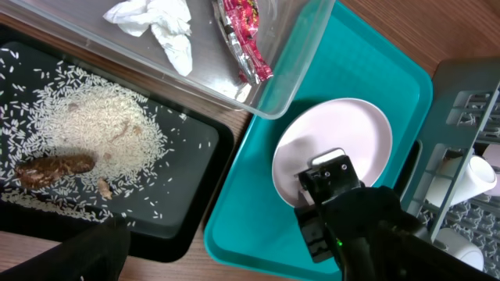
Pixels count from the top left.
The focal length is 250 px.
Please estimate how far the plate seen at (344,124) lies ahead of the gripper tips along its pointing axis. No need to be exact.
29 cm
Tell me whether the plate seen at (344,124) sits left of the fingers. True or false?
False
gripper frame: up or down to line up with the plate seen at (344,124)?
Down
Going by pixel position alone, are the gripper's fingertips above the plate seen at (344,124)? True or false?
False
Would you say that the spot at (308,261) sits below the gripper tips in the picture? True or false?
True
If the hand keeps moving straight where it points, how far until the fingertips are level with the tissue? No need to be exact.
21 cm
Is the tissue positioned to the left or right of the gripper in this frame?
Left
